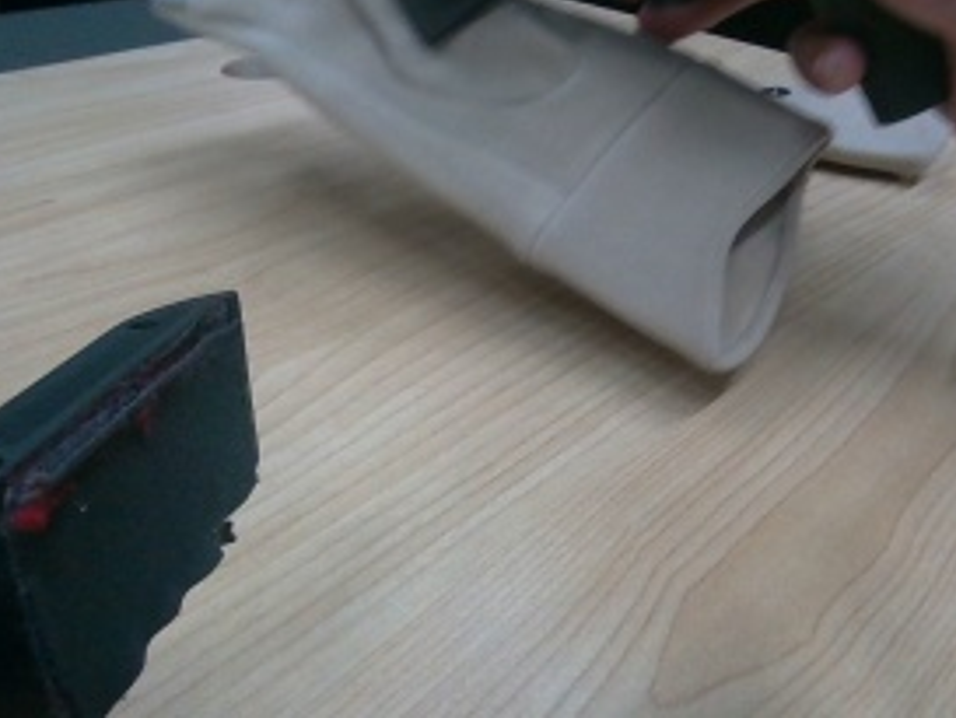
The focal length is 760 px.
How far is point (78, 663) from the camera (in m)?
0.06
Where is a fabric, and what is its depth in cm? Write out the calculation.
Position in the image: (597, 148)
Edges: (442, 195), (551, 12)
Size in pixels = √((551 − 442)² + (195 − 12)²) = 213 px
Actual size ≈ 6.1 cm
Distance = focal length × actual size ÷ size in pixels = 760 × 6.1 ÷ 213 = 21.8 cm
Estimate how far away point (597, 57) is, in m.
0.21
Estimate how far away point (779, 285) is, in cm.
20.8
